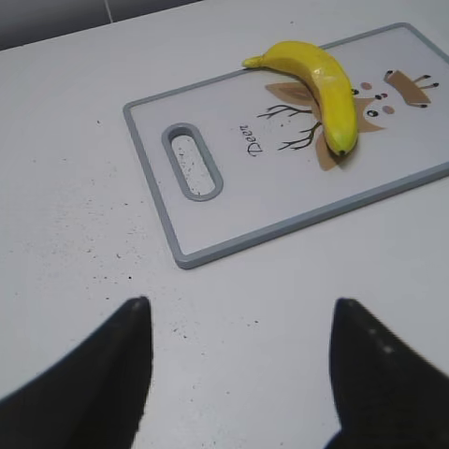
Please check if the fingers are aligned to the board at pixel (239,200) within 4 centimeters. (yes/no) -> no
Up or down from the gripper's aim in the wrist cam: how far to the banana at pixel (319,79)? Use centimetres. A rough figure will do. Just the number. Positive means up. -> 4
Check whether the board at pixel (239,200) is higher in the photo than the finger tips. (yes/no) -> yes
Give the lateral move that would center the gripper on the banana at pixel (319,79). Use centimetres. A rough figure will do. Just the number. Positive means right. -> 8
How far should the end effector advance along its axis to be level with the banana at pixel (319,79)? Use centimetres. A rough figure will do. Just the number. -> 37
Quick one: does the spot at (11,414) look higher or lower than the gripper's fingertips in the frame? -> lower
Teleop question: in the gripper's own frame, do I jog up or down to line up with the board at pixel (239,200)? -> down
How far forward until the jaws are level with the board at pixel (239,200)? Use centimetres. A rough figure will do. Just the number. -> 29
